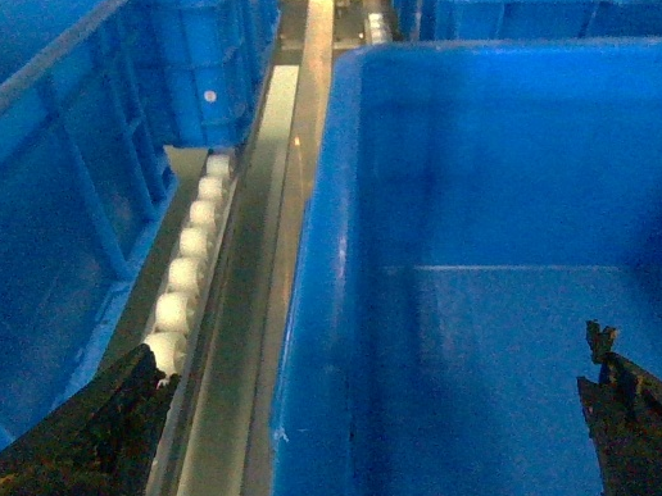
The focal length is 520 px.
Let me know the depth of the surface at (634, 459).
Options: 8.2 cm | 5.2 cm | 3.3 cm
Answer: 8.2 cm
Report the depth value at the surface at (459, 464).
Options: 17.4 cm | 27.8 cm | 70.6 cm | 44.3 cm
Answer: 27.8 cm
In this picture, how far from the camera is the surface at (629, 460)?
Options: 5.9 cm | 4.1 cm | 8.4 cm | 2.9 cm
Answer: 8.4 cm
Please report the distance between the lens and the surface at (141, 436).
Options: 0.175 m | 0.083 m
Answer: 0.083 m
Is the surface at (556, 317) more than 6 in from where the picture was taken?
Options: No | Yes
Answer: Yes
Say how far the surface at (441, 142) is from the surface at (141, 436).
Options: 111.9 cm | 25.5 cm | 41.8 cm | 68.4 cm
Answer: 25.5 cm
